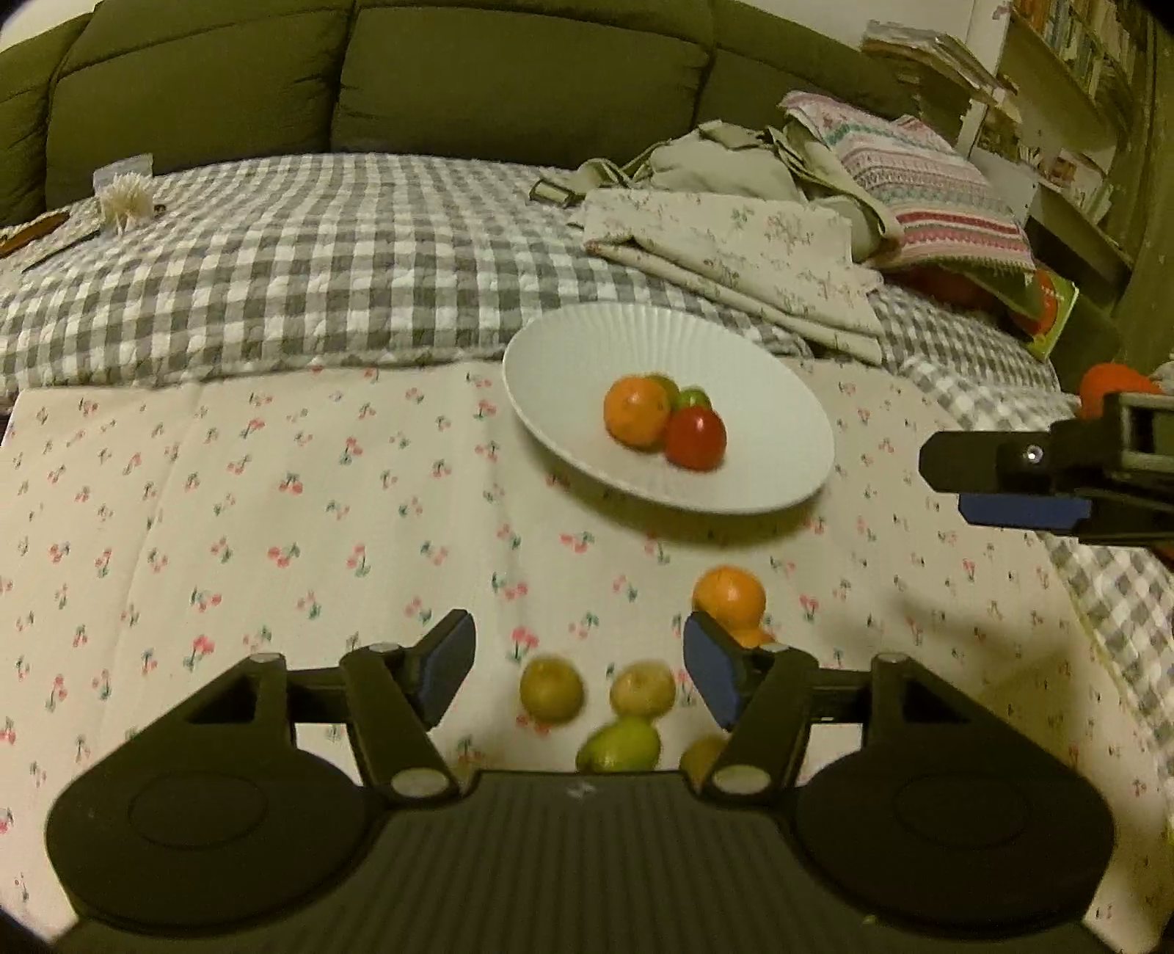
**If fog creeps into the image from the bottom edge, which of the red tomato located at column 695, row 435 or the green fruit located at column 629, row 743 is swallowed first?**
the green fruit

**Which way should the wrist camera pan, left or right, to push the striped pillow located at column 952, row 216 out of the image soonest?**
left

